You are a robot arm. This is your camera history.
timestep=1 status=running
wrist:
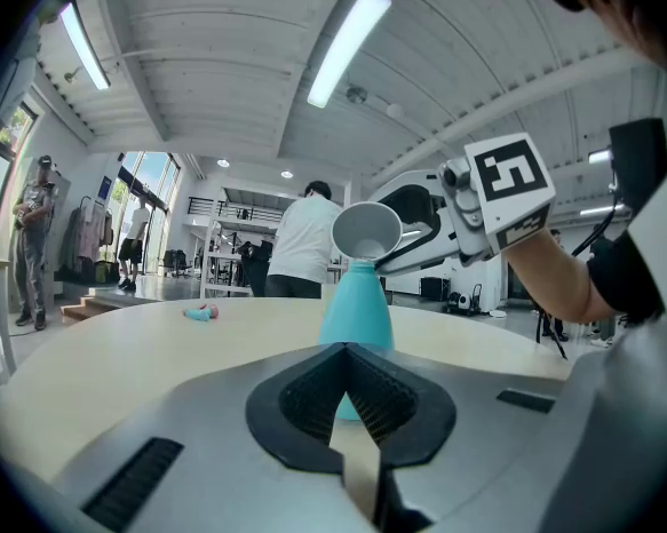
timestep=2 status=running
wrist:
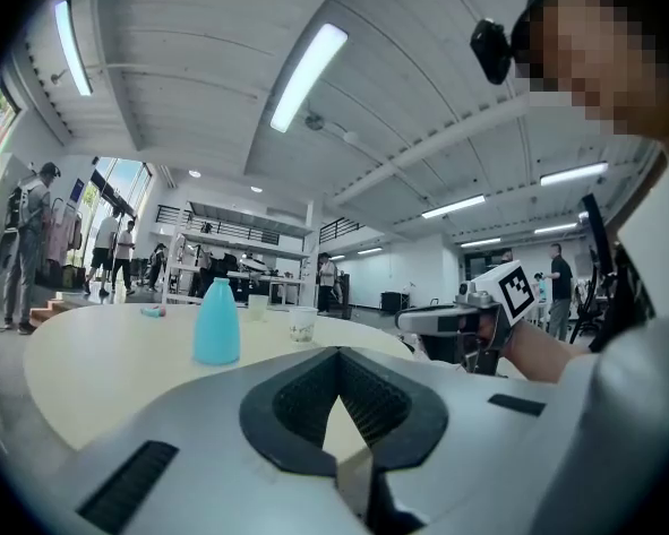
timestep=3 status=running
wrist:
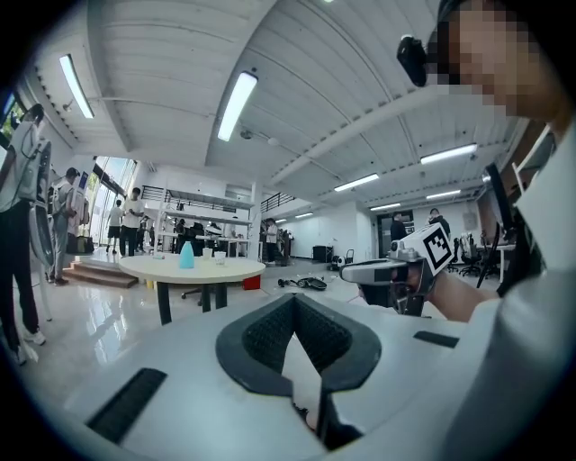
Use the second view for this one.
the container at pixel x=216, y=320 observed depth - 23 centimeters
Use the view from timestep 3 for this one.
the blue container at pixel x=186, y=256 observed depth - 60 centimeters
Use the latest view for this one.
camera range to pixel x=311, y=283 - 288 centimeters
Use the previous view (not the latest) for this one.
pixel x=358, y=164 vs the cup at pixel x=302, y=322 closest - The cup at pixel x=302, y=322
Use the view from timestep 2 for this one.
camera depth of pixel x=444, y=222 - 402 centimeters
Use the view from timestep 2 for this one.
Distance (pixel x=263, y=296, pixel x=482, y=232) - 604 centimeters
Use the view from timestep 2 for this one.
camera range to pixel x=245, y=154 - 204 centimeters
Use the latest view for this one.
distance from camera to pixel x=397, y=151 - 224 centimeters
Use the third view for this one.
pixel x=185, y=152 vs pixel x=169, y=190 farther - Pixel x=185, y=152
